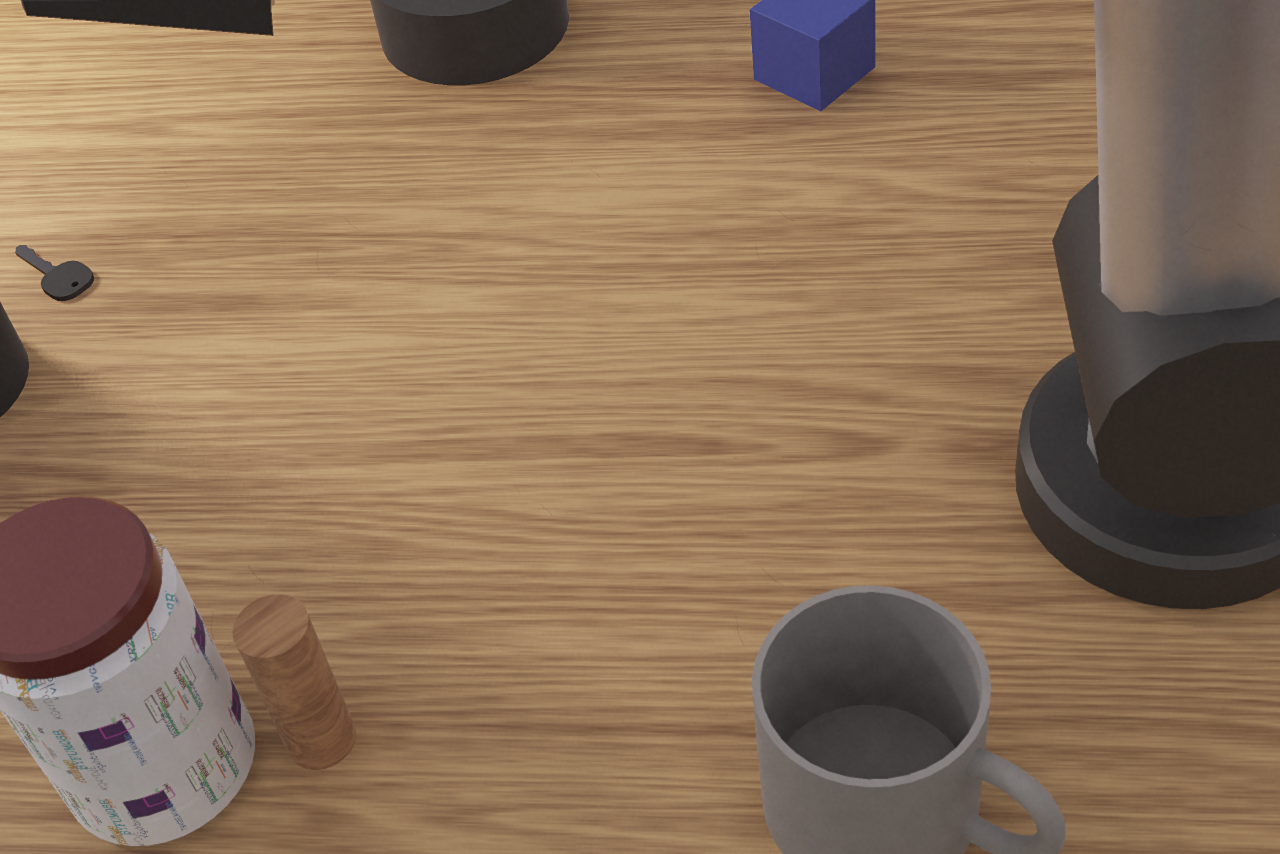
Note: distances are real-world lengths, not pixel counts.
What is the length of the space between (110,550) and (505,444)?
0.235 m

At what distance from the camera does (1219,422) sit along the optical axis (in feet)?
2.119

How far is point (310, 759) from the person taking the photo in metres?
0.705

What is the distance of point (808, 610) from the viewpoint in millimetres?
642

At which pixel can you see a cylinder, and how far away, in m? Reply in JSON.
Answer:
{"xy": [295, 680], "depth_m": 0.664}

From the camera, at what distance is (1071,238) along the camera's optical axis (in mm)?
703

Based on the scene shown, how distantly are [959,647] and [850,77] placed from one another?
426 millimetres

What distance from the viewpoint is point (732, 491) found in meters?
0.786

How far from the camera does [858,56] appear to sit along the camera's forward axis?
95.7 cm

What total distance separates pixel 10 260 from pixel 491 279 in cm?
26.9

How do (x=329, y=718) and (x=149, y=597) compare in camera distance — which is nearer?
(x=149, y=597)

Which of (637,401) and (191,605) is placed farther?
(637,401)

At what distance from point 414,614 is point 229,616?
0.083 m

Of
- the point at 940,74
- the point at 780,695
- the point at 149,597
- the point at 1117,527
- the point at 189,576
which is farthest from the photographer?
the point at 940,74

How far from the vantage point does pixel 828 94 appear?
0.952 metres

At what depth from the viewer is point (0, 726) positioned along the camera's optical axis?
741mm

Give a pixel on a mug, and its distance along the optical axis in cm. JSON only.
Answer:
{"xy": [883, 720], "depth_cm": 69.6}

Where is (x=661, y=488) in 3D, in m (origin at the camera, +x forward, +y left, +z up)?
(0.791, -0.010, -0.028)

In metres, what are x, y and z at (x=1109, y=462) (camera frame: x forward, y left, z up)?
(0.664, -0.179, -0.014)
